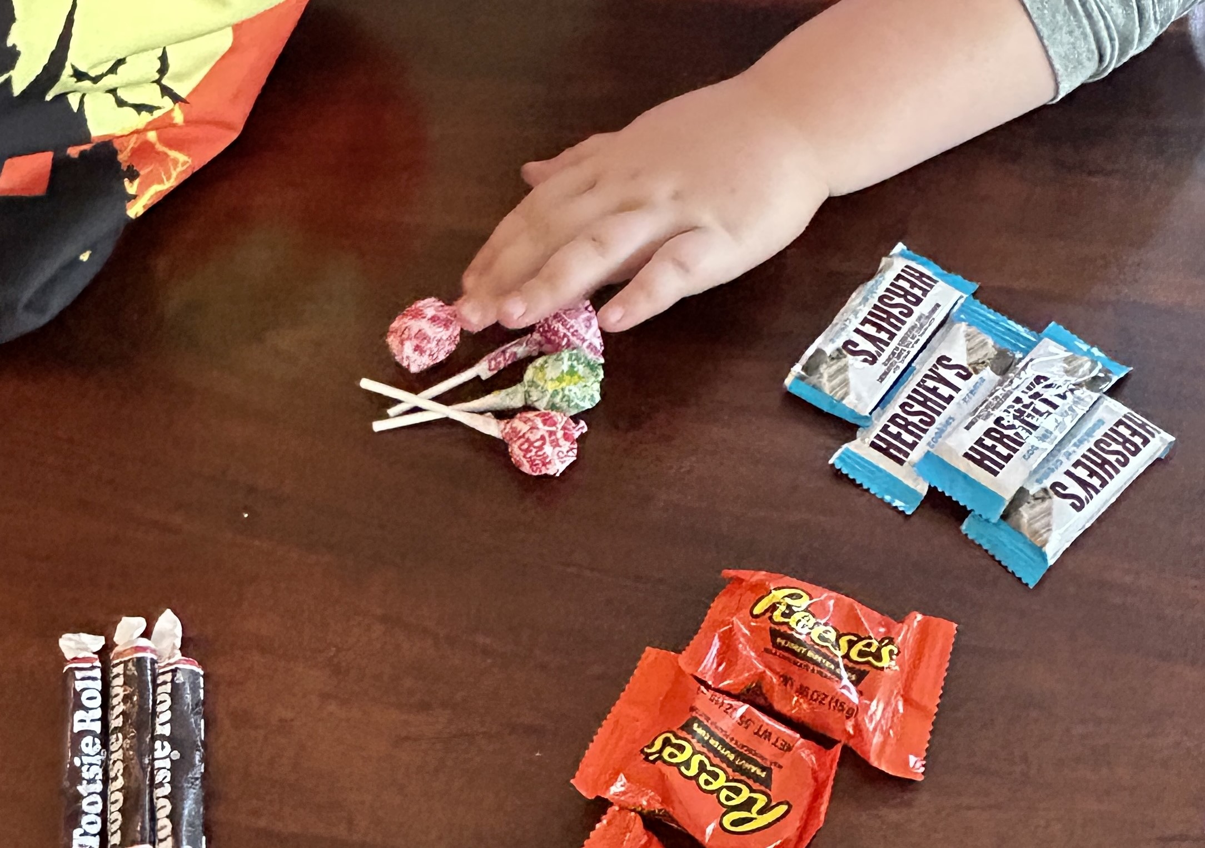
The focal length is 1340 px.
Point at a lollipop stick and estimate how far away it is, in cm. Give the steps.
Pixel: (478, 369)
Endpoints: (387, 414), (538, 340)
Apparent span = √((538 − 387)² + (414 − 340)²) = 168 px
Real span ≈ 6.1 cm
Distance = focal length × real span ÷ apparent span = 1340 × 6.1 ÷ 168 = 48.7 cm
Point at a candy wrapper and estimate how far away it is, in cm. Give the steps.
Pixel: (827, 665)
Endpoints: (706, 616), (935, 708)
Apparent span = √((935 − 706)² + (708 − 616)²) = 247 px
Real span ≈ 8.1 cm
Distance = focal length × real span ÷ apparent span = 1340 × 8.1 ÷ 247 = 43.9 cm
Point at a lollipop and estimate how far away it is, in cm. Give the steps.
Pixel: (519, 431)
Endpoints: (360, 382), (575, 452)
Apparent span = √((575 − 360)² + (452 − 382)²) = 226 px
Real span ≈ 7.8 cm
Distance = focal length × real span ÷ apparent span = 1340 × 7.8 ÷ 226 = 46.2 cm
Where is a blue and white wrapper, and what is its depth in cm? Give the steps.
Pixel: (1020, 422)
Endpoints: (945, 492), (1094, 347)
Apparent span = √((1094 − 945)² + (492 − 347)²) = 208 px
Real span ≈ 7.2 cm
Distance = focal length × real span ÷ apparent span = 1340 × 7.2 ÷ 208 = 46.4 cm
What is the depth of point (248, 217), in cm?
52.4
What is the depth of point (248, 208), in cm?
52.6
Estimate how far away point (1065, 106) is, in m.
0.513
